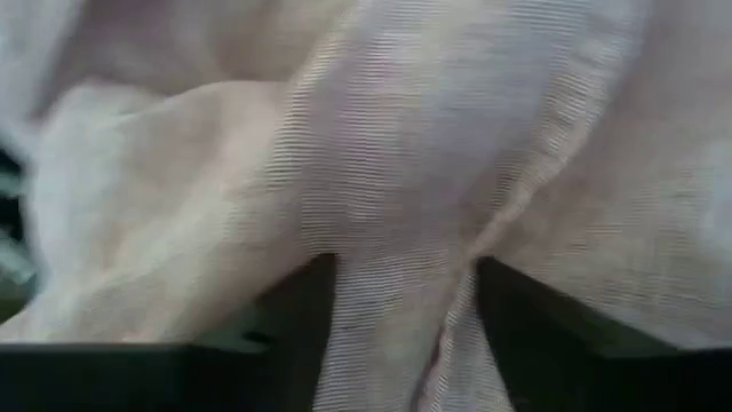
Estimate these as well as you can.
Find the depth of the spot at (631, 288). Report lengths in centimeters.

approx. 11.3cm

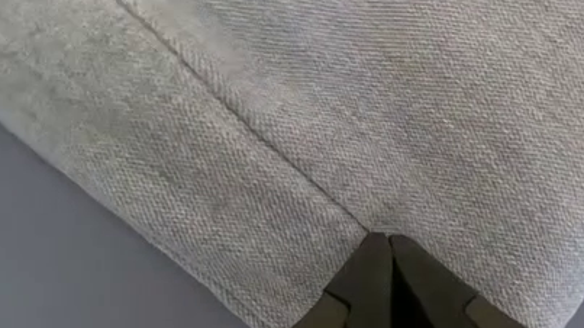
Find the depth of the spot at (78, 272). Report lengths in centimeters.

approx. 12.1cm

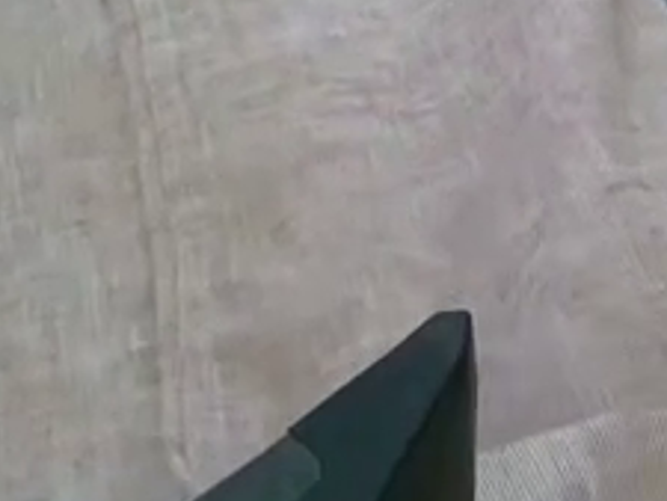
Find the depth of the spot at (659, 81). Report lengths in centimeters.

approx. 27.7cm

